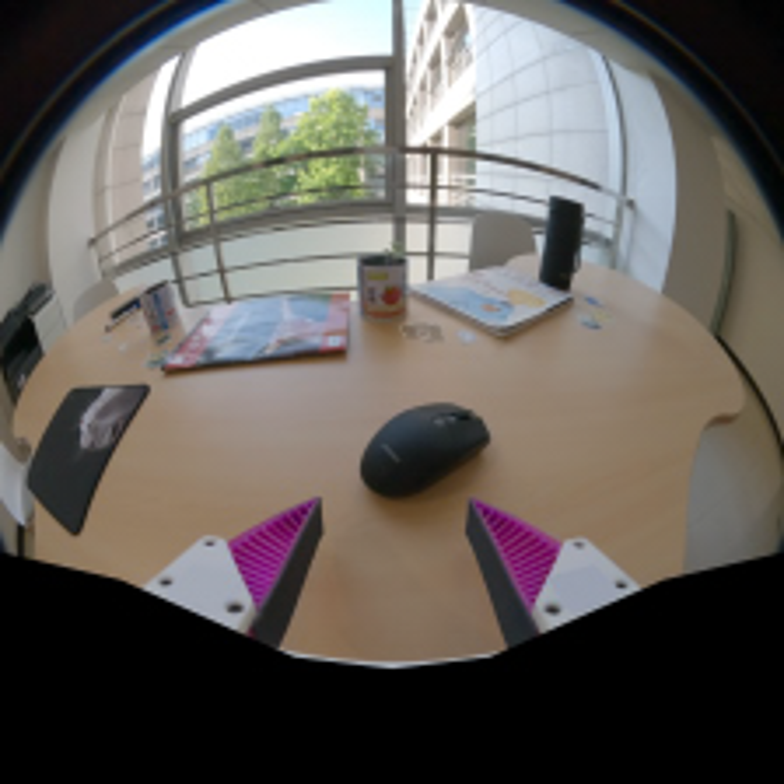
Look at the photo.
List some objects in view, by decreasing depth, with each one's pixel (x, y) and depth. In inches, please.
1. white chair: [495, 236], 46.7 in
2. black cylindrical speaker: [565, 218], 19.2 in
3. magazine: [498, 299], 19.0 in
4. small can: [159, 302], 16.7 in
5. magazine: [271, 327], 16.6 in
6. small can: [379, 278], 15.5 in
7. black computer mouse: [418, 446], 8.5 in

